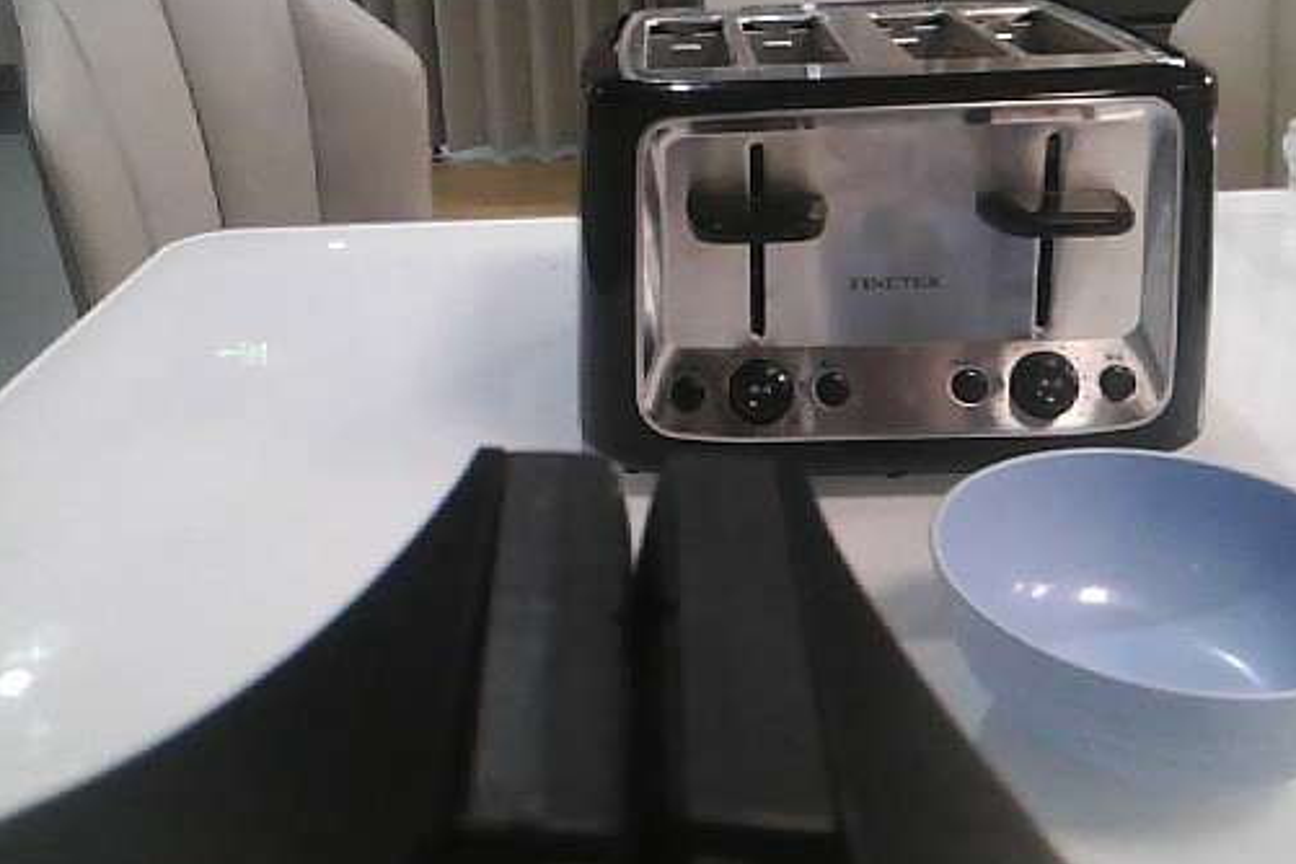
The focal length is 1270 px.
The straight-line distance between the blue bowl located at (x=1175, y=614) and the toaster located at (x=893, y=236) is 17 centimetres.
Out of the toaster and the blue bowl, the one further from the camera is the toaster.
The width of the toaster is 25 centimetres.
